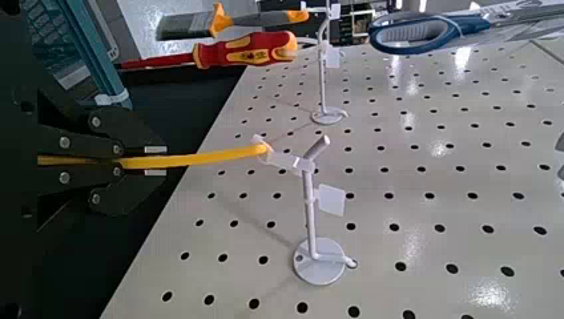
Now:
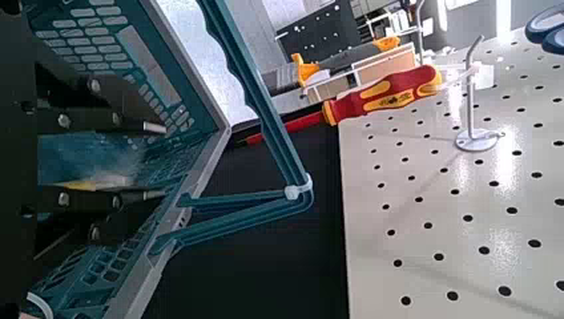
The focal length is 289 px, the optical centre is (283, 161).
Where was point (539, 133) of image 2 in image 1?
[371, 120]
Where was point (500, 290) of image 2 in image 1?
[268, 223]
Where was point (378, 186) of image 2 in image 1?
[235, 136]
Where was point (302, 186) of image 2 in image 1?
[113, 97]
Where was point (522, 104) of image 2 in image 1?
[376, 96]
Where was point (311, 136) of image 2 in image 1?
[215, 88]
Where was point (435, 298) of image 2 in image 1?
[221, 223]
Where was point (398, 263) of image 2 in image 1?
[212, 196]
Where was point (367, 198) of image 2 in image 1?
[221, 144]
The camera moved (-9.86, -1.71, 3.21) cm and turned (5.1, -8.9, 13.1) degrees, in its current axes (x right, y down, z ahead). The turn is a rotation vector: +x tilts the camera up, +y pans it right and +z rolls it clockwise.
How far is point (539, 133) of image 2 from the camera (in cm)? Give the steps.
In image 1: (371, 120)
Lens distortion: small
Corrected for the turn = (371, 120) rotated by (-5.1, 8.9, -13.1) degrees = (412, 119)
Shift in x = 412 - 539 = -127 px
Pixels from centre = 412 - 283 = 129 px
Depth = (focal length * move right - pixels from centre * move ahead) / shift = (289 * (-9.86) - 129 * 3.21) / (-127) = (-2849.54 - 414.09) / (-127) = -3263.63 / (-127) = 25.7 cm
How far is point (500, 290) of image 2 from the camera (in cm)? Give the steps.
In image 1: (268, 223)
Lens distortion: small
Corrected for the turn = (268, 223) rotated by (-5.1, 8.9, -13.1) degrees = (331, 248)
Shift in x = 331 - 500 = -169 px
Pixels from centre = 331 - 283 = 48 px
Depth = (focal length * move right - pixels from centre * move ahead) / shift = (289 * (-9.86) - 48 * 3.21) / (-169) = (-2849.54 - 154.08) / (-169) = -3003.62 / (-169) = 17.8 cm
